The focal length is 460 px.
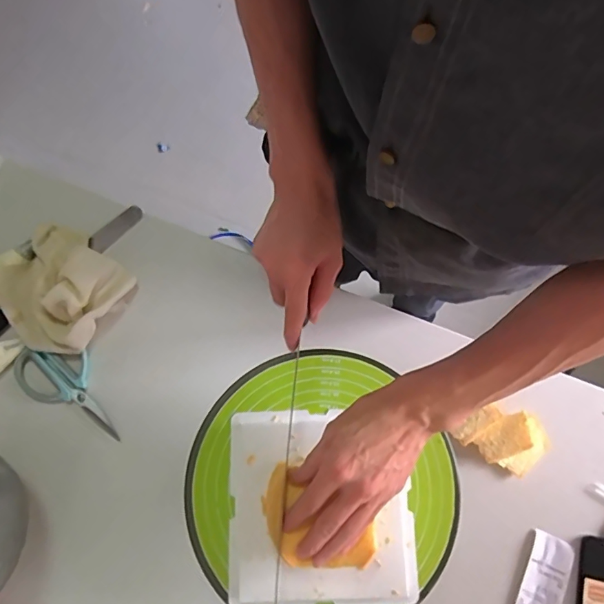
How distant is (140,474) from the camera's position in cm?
65.2

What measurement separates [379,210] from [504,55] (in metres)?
0.246

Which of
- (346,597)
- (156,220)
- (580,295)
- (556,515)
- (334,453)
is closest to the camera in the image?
(580,295)

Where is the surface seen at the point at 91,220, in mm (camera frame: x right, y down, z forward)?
(-386, -150, 853)

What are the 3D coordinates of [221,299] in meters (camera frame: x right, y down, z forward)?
(-0.122, -0.004, 0.705)

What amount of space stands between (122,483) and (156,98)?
1441mm

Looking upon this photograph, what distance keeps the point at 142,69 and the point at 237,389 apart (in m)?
1.584

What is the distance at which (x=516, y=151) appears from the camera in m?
0.273

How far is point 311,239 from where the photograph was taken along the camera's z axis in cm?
40.8

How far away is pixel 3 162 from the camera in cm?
74.1

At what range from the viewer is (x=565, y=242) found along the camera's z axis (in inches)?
11.87

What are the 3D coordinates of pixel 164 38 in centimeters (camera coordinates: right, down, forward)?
(-52.2, -100.1, 173.6)

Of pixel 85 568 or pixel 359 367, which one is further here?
pixel 85 568

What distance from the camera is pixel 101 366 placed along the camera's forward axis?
2.124 ft

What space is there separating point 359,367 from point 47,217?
2.011 feet

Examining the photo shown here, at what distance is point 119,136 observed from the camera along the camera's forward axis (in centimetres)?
156.6

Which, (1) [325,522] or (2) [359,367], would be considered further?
(2) [359,367]

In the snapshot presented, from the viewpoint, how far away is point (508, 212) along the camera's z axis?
0.310m

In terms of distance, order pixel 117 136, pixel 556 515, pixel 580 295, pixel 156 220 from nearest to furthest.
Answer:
1. pixel 580 295
2. pixel 556 515
3. pixel 156 220
4. pixel 117 136

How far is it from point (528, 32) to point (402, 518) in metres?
0.450

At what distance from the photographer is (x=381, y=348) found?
2.259ft

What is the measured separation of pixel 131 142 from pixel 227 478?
1394 mm
